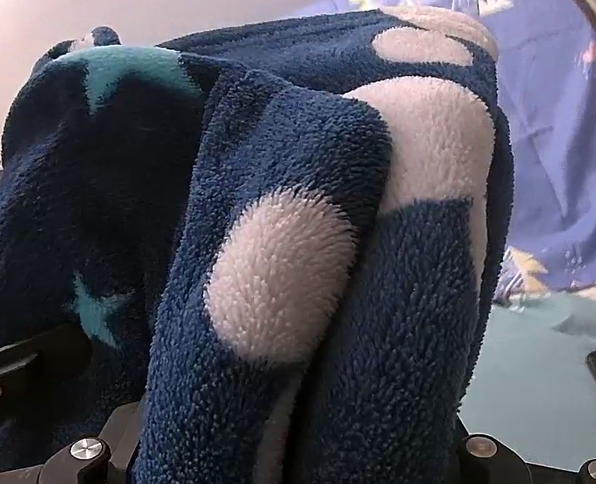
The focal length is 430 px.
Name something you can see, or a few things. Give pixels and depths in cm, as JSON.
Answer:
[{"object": "teal quilt", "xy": [547, 392], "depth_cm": 33.1}]

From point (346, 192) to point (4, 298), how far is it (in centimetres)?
11.7

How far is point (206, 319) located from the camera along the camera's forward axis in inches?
2.41

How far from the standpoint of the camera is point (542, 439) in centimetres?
29.0

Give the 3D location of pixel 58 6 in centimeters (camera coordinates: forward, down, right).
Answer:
(110.9, -78.4, -77.6)

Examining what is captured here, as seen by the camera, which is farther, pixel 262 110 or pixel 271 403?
pixel 262 110

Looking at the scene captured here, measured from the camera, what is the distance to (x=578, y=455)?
0.266 m

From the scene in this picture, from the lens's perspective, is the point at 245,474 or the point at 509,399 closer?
the point at 245,474

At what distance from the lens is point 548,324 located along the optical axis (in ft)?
1.290

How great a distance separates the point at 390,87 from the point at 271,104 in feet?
0.079

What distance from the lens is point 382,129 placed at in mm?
65

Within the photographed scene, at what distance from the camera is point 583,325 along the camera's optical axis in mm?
374

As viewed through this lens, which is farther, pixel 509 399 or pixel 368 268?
pixel 509 399

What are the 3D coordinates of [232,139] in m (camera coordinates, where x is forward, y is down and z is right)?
(0.081, -0.020, -0.013)

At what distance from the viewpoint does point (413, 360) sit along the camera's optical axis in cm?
5.5

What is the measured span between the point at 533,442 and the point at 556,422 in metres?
0.032

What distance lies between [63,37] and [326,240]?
150.5 centimetres

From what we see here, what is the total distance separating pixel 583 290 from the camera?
17.61 inches
